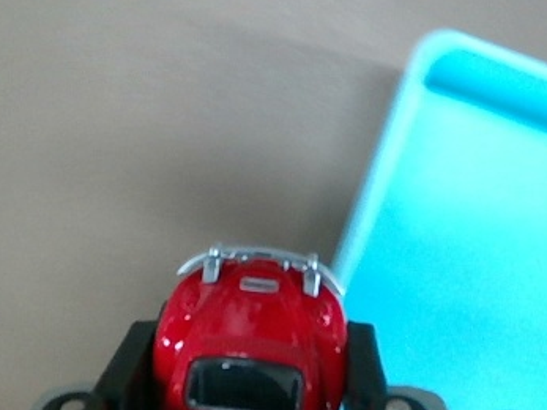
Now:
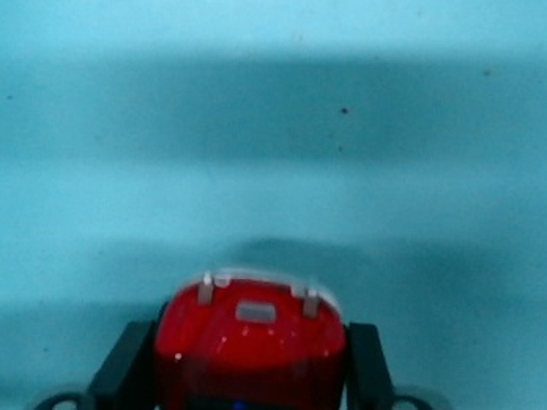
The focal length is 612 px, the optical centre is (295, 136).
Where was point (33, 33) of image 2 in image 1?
[412, 183]
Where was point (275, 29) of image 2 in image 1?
[521, 212]
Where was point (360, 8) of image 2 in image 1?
out of view
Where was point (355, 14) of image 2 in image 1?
out of view
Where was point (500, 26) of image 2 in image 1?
out of view
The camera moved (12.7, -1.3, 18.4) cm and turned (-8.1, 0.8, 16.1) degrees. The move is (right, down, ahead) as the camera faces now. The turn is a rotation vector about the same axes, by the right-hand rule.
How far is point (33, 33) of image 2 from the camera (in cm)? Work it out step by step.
Same point in image 1: (412, 183)
Lens distortion: small
With the camera's turn undone = (412, 183) rotated by (8.1, -0.8, -16.1) degrees = (400, 64)
Shift in x = 400 - 33 = 367 px
Pixels from centre = 400 - 295 = 105 px
Depth = (focal length × move right - pixels from centre × move ahead) / shift = (612 × 12.7 - 105 × 18.4) / 367 = (7772.4 - 1932) / 367 = 5840.4 / 367 = 15.9 cm
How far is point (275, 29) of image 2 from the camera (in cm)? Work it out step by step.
Same point in image 1: (521, 212)
Lens distortion: small
With the camera's turn undone = (521, 212) rotated by (8.1, -0.8, -16.1) degrees = (511, 62)
Shift in x = 511 - 275 = 236 px
Pixels from centre = 511 - 295 = 216 px
Depth = (focal length × move right - pixels from centre × move ahead) / shift = (612 × 12.7 - 216 × 18.4) / 236 = (7772.4 - 3974.4) / 236 = 3798 / 236 = 16.1 cm
